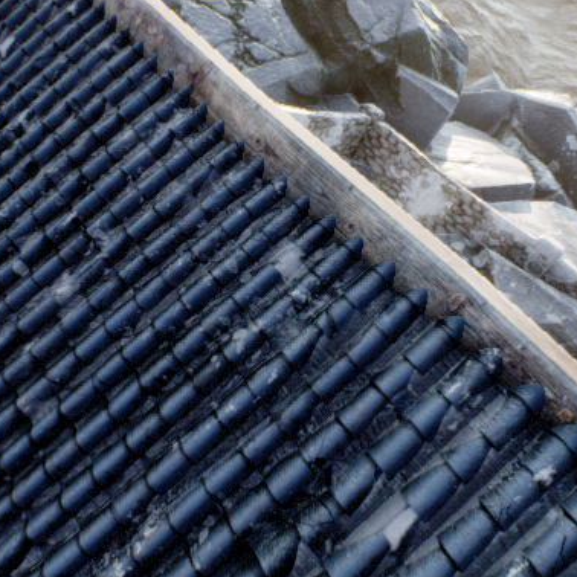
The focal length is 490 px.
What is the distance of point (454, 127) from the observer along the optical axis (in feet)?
68.9

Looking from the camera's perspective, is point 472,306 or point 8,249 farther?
point 8,249

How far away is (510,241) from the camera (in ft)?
44.2

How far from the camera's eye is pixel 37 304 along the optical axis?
2.68m

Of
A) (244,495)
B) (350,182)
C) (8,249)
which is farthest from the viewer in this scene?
(8,249)

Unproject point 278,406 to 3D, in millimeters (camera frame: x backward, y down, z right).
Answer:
(-2181, 499, -48)

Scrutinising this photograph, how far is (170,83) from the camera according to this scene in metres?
2.90

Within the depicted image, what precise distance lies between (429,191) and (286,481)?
13537 millimetres

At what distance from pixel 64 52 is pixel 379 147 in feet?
41.9

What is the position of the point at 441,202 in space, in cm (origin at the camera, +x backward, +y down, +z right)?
(-1428, -259, 447)

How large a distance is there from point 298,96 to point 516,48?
35869 millimetres

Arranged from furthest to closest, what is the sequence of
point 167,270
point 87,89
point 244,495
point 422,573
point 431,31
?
point 431,31
point 87,89
point 167,270
point 244,495
point 422,573

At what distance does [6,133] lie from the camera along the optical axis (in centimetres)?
309

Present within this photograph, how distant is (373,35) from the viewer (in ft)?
52.7

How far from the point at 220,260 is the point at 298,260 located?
0.42m

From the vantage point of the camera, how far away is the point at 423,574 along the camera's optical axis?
186 cm

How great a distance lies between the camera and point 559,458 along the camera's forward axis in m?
1.85

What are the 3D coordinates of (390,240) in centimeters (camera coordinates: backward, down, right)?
(-219, -23, 45)

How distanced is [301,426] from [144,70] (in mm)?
2342

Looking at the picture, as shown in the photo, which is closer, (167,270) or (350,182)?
(350,182)

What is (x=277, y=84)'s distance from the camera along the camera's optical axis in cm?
1410

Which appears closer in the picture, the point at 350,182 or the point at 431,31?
the point at 350,182

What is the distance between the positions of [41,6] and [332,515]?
389 cm
